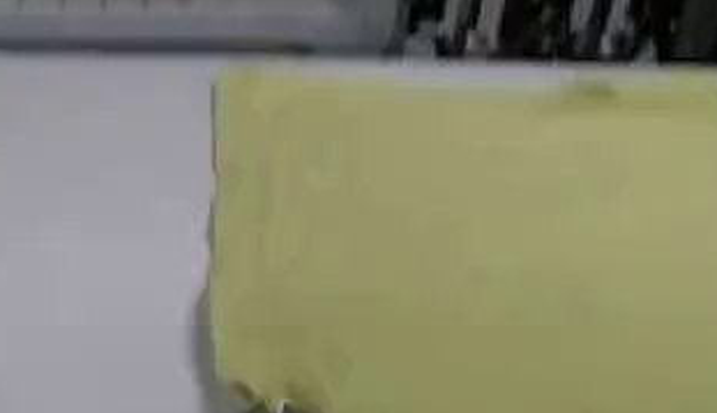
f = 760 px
In the comparison between the spot at pixel (17, 130) and the spot at pixel (499, 275), the closer to the camera is the spot at pixel (499, 275).
The distance between the lens and the spot at pixel (146, 275) is three hundred two millimetres.
The 3D distance between the spot at pixel (619, 144) and the spot at pixel (17, 130) comes to three hundred eighty-two millimetres.
Measured point to point, the spot at pixel (146, 275) and the spot at pixel (125, 155) are one hundred thirty-three millimetres apart.
Of the spot at pixel (125, 155) and the spot at pixel (676, 370), the one in front from the camera's view is the spot at pixel (676, 370).
